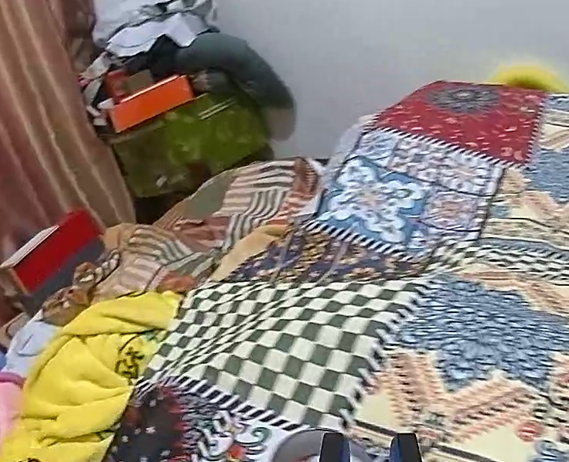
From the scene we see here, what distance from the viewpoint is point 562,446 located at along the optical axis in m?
0.202

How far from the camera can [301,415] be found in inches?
11.77

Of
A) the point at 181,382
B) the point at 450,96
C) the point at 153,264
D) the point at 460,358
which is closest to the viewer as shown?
the point at 460,358

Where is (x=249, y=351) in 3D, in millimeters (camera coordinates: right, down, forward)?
(-27, 87, 342)

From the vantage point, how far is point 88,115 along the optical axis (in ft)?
5.828

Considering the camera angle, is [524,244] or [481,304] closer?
[481,304]

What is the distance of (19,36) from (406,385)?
6.361 feet

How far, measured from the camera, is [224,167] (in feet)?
5.677

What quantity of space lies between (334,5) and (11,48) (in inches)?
48.08

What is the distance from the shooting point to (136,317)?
56.6 cm

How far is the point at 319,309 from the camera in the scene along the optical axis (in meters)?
0.355

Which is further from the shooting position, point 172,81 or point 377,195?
point 172,81

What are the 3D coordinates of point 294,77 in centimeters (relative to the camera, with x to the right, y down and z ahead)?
(2.0, -57.1, 171.1)

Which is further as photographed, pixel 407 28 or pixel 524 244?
pixel 407 28

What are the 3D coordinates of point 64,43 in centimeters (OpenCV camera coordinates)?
(-93.9, -82.6, 176.5)

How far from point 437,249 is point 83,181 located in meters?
1.628

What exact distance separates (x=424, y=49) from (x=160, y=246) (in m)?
0.983

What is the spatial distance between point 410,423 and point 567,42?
4.193 feet

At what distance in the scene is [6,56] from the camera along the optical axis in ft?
5.139

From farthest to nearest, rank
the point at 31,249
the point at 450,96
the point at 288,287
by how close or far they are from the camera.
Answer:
the point at 31,249 → the point at 450,96 → the point at 288,287

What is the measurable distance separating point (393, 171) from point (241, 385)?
1.296 feet

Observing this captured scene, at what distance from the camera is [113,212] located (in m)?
1.866

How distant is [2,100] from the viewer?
62.88 inches
